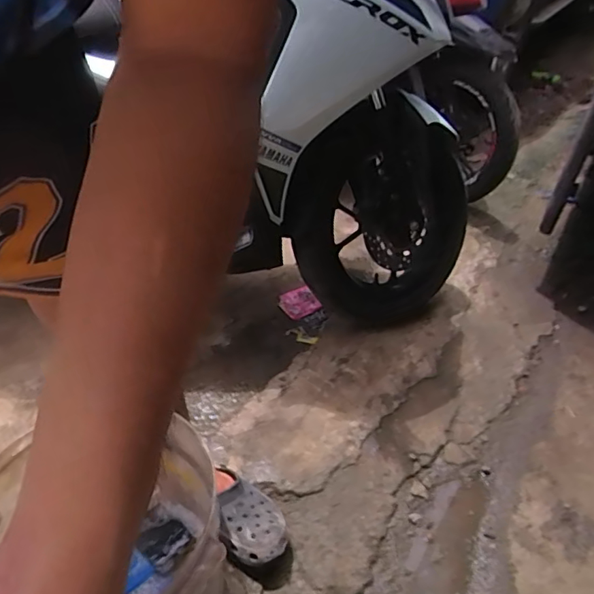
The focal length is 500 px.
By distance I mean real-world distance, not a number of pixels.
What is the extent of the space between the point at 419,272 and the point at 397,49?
659mm

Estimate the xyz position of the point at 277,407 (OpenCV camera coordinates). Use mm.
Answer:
(-42, 238, 1066)

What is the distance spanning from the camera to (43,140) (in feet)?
1.398

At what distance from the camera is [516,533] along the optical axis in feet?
2.962

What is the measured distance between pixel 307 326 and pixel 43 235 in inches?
34.15

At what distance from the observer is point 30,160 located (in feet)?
1.383

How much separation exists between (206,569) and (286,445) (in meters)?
0.463

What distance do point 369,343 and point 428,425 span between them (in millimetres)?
259

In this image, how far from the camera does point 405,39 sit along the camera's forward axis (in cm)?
87.1

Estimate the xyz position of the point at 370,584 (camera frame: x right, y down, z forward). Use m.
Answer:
(0.124, 0.485, 0.835)

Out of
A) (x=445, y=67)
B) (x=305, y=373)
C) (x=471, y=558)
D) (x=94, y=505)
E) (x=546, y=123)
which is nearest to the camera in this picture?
(x=94, y=505)

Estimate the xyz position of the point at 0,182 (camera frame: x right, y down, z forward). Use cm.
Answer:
(-24.3, -9.3, 41.1)

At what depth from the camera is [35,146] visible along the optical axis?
0.421 meters

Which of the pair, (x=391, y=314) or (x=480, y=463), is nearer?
(x=480, y=463)

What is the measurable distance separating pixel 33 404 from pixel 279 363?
21.05 inches

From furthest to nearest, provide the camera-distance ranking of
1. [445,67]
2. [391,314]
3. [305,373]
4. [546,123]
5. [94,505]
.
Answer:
[546,123] > [445,67] > [391,314] > [305,373] > [94,505]

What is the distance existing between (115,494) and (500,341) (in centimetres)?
124.5

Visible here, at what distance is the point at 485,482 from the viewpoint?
0.984m

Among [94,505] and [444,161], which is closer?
[94,505]

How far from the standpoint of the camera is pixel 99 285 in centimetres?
21.9

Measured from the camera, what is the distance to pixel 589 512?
0.916 m

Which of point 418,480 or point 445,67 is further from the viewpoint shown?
point 445,67

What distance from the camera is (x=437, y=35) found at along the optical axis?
2.907 feet
